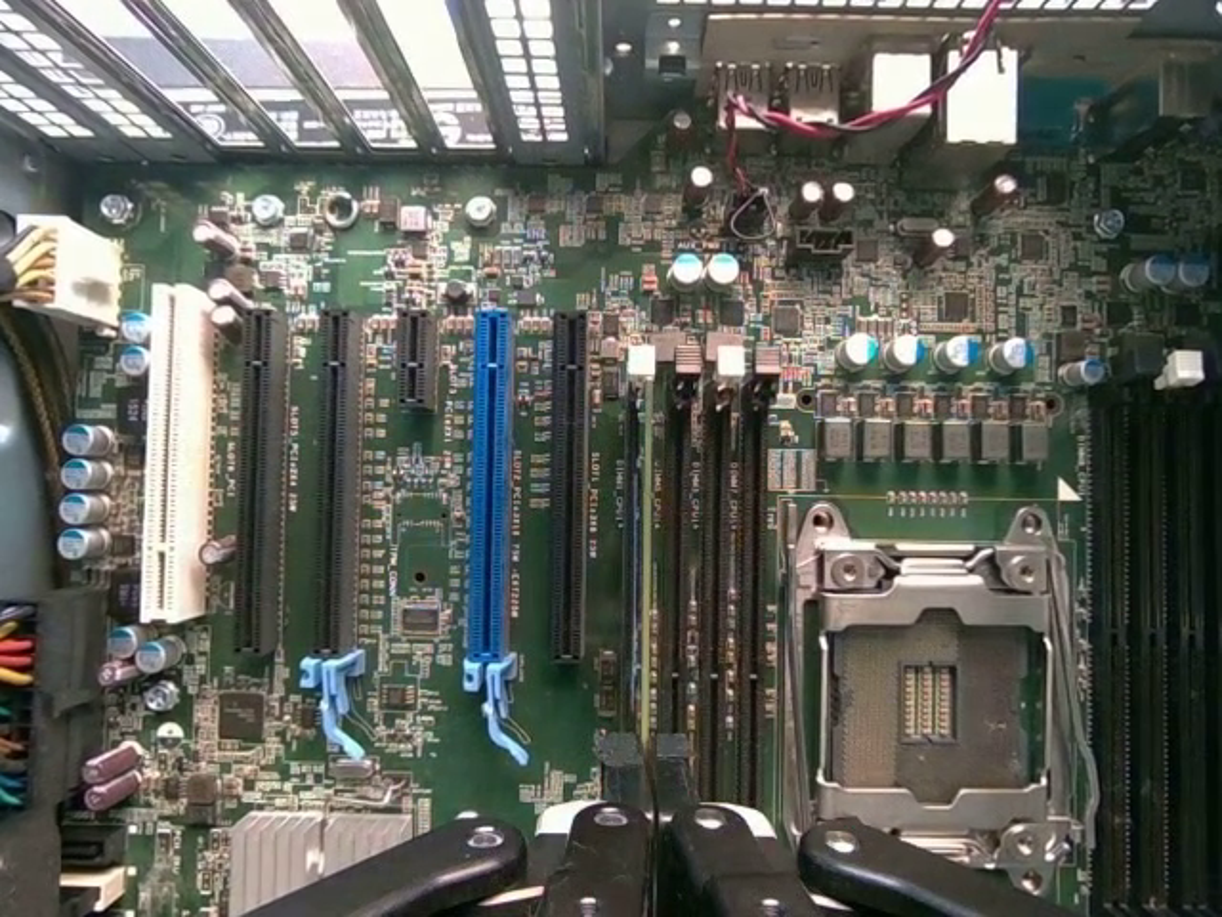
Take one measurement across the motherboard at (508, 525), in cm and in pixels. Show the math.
Physical span ~ 27.3 cm
Opposite edges: (65, 529), (1096, 520)
Apparent span = sqrt((1096 - 65)**2 + (529 - 520)**2) = 1031 px
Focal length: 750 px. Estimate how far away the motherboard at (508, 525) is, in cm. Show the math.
Distance = focal length * physical span / apparent span = 750 * 27.3 / 1031 = 19.9 cm
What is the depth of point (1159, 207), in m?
0.204
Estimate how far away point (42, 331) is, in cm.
19.2
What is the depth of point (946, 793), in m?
0.195
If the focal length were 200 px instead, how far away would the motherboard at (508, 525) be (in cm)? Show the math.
Distance = focal length * physical span / apparent span = 200 * 27.3 / 1031 = 5.3 cm
